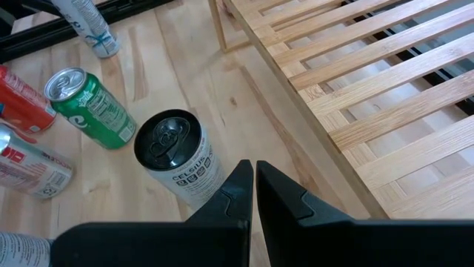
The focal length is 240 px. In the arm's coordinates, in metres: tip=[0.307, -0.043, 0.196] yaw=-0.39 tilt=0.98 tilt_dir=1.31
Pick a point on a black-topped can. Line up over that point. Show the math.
Black-topped can: pixel (175, 154)
Spot straight below the gripper: (278, 247)
Error right in the image ~ -0.066 m
Error up in the image ~ 0.041 m
Image right, in the arm's axes = (cos(yaw), sin(yaw)) = (cos(-0.39), sin(-0.39)) = (0.925, -0.380)
Image up, in the arm's axes = (-sin(yaw), cos(yaw)) = (0.380, 0.925)
Move = error right * image right + error up * image up = -0.066 * (0.925, -0.380) + 0.041 * (0.380, 0.925) = (-0.045, 0.063) m
New position = tip + move = (0.307, -0.043) + (-0.045, 0.063) = (0.262, 0.020) m
Length of the move = sqrt((-0.045)**2 + 0.063**2) = 0.077 m
Lined up before moving (within 0.02 m)? 0.077 >= 0.02, so no
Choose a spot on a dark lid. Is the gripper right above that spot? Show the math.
Dark lid: pixel (168, 136)
Spot straight below the gripper: (278, 247)
Error right in the image ~ -0.073 m
Error up in the image ~ 0.057 m
Image right, in the arm's axes = (cos(yaw), sin(yaw)) = (cos(-0.39), sin(-0.39)) = (0.925, -0.380)
Image up, in the arm's axes = (-sin(yaw), cos(yaw)) = (0.380, 0.925)
Move = error right * image right + error up * image up = -0.073 * (0.925, -0.380) + 0.057 * (0.380, 0.925) = (-0.046, 0.080) m
New position = tip + move = (0.307, -0.043) + (-0.046, 0.080) = (0.261, 0.037) m
Length of the move = sqrt((-0.046)**2 + 0.080**2) = 0.092 m
Lined up (within 0.02 m)? 0.092 >= 0.02, so no
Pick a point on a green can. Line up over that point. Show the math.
Green can: pixel (79, 96)
Spot straight below the gripper: (278, 247)
Error right in the image ~ -0.218 m
Error up in the image ~ 0.151 m
Image right, in the arm's axes = (cos(yaw), sin(yaw)) = (cos(-0.39), sin(-0.39)) = (0.925, -0.380)
Image up, in the arm's axes = (-sin(yaw), cos(yaw)) = (0.380, 0.925)
Move = error right * image right + error up * image up = -0.218 * (0.925, -0.380) + 0.151 * (0.380, 0.925) = (-0.144, 0.223) m
New position = tip + move = (0.307, -0.043) + (-0.144, 0.223) = (0.163, 0.180) m
Length of the move = sqrt((-0.144)**2 + 0.223**2) = 0.265 m
Lined up before moving (within 0.02 m)? 0.265 >= 0.02, so no
